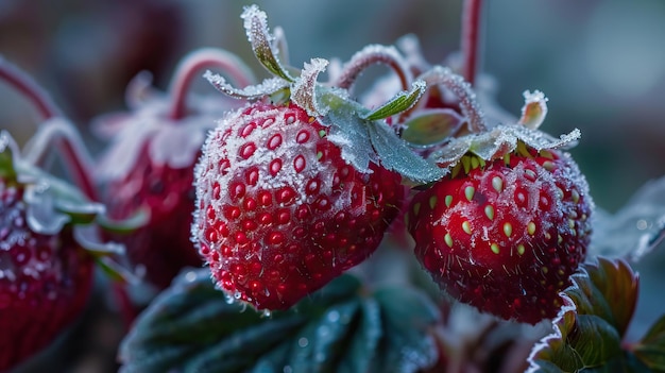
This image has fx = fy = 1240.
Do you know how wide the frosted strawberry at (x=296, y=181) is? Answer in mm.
27 millimetres

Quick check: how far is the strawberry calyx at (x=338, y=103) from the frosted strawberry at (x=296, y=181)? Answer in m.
0.012 metres

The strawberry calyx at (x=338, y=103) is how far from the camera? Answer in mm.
169 millimetres

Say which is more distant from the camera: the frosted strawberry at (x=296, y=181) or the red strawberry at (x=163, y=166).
The red strawberry

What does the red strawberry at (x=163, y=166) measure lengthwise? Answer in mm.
44 millimetres

